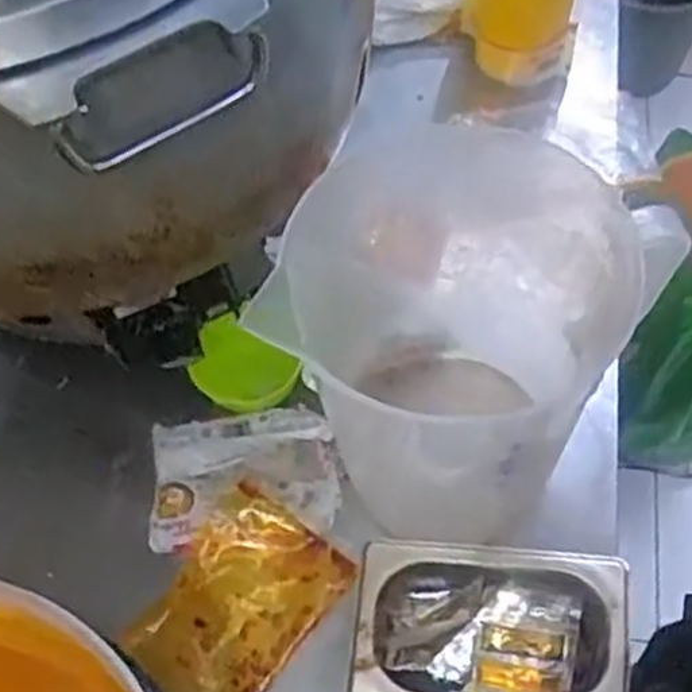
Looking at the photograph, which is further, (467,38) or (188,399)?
(467,38)

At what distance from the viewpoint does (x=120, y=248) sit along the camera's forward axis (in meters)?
0.58

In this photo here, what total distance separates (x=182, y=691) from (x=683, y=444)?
3.021ft

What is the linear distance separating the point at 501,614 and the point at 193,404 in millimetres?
298

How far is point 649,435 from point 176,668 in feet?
2.85

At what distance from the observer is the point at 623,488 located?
1481mm

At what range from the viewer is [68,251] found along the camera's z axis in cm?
56.9

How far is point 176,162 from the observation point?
1.789 feet

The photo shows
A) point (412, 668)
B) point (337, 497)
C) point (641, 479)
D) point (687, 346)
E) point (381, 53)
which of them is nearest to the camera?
point (412, 668)

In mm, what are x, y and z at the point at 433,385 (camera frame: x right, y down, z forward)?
(72, 32, 742)

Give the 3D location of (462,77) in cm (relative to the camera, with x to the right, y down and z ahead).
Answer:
(11.4, -25.6, 90.3)

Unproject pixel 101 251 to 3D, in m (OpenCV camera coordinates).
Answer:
(-0.143, -0.055, 0.575)

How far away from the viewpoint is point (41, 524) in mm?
756

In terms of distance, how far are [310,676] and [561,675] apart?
0.619 ft

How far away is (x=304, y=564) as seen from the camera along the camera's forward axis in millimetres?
683

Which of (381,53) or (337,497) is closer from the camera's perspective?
(337,497)

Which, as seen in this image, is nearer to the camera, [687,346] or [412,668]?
[412,668]

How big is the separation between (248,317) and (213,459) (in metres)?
0.23

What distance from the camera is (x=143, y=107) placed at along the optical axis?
495 millimetres

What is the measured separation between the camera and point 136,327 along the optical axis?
68.9 centimetres

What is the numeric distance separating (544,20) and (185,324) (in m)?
0.43

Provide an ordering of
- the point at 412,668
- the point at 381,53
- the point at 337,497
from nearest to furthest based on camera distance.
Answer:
the point at 412,668, the point at 337,497, the point at 381,53

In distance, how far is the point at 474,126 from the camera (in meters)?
0.85
